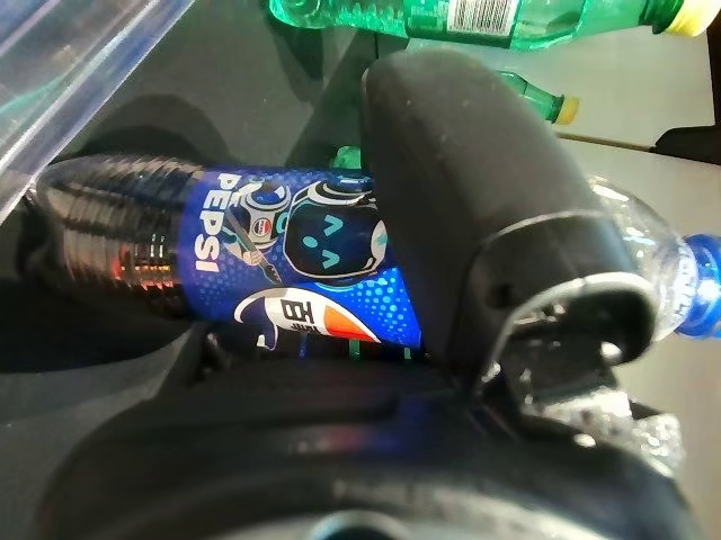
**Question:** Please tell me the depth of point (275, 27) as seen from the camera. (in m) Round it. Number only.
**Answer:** 0.23

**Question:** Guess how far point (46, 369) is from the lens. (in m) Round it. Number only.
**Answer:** 0.14

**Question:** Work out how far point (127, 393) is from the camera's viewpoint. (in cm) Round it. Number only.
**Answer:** 19

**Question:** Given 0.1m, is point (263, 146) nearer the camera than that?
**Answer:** no

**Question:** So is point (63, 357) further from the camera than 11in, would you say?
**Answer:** no

